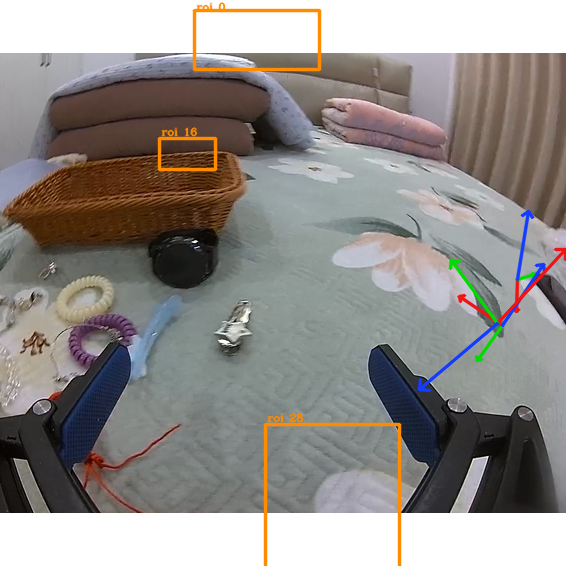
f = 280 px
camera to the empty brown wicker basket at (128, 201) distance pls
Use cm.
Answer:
Around 21.8 centimetres.
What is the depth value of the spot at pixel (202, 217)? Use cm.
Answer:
Around 26.3 centimetres.
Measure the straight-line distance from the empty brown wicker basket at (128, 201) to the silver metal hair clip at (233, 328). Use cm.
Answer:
Around 14.9 centimetres.
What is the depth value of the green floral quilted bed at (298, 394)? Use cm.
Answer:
Around 16.4 centimetres.
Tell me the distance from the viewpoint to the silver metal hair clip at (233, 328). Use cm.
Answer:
Around 19.2 centimetres.
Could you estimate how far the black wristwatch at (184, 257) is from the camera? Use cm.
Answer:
Around 21.9 centimetres.
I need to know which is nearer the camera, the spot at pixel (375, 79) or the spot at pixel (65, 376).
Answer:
The spot at pixel (65, 376).
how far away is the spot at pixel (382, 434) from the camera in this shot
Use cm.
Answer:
Around 14.5 centimetres.
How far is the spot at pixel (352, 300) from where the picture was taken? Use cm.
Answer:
Around 24.2 centimetres.
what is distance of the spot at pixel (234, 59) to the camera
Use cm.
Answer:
Around 99.4 centimetres.
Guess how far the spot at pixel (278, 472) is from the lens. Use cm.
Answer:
Around 12.3 centimetres.
